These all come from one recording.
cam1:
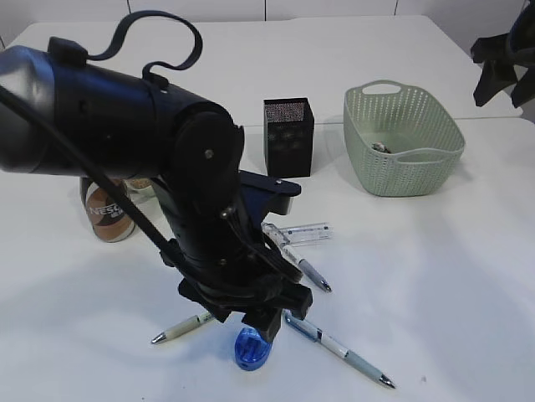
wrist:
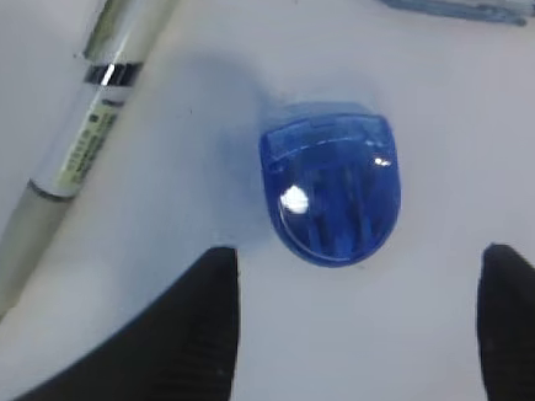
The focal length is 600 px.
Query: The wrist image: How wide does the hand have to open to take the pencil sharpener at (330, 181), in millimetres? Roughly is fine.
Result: 36
